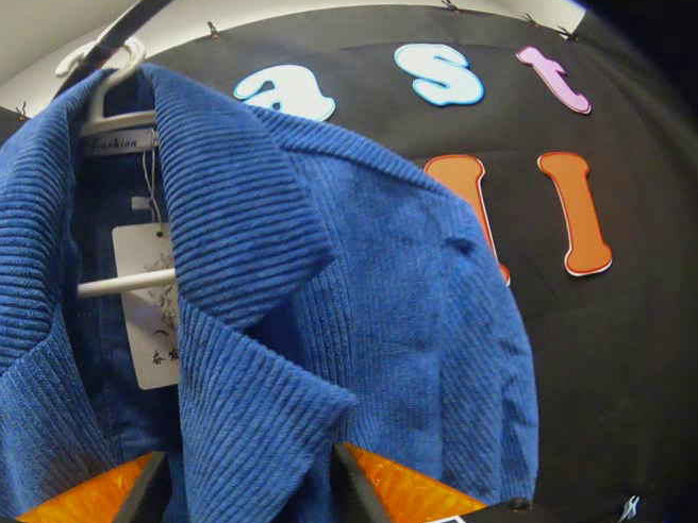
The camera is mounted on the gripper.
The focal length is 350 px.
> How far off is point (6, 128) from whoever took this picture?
50.5 cm
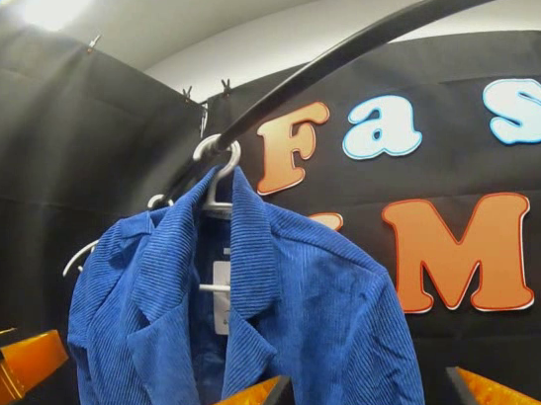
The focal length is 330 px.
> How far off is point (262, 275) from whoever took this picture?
29.0 cm
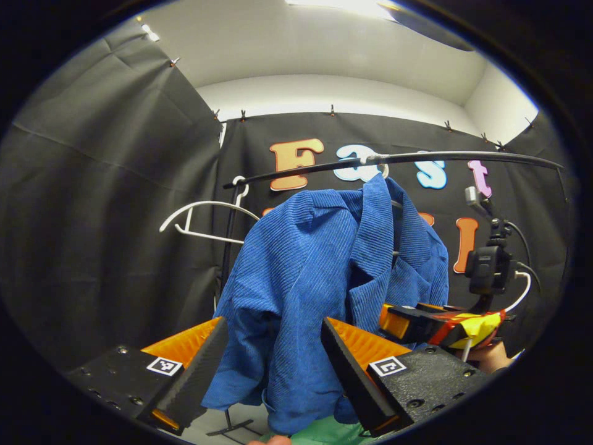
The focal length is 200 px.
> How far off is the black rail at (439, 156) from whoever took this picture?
24.4 cm
